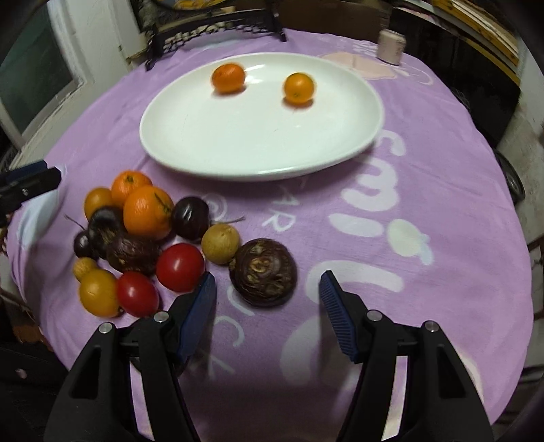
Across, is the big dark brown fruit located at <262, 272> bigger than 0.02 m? Yes.
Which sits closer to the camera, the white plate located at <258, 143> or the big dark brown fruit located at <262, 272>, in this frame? big dark brown fruit
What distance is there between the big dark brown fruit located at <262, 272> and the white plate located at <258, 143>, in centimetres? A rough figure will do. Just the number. 12
